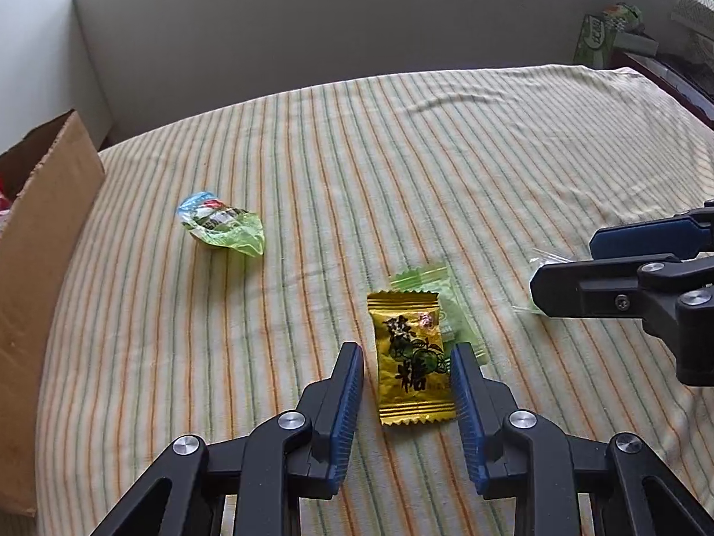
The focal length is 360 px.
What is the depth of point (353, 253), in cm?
16.3
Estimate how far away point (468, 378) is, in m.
0.10
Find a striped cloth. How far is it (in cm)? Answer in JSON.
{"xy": [366, 180], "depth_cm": 19.5}
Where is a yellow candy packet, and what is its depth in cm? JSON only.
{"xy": [414, 384], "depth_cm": 11.5}
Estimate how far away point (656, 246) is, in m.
0.13
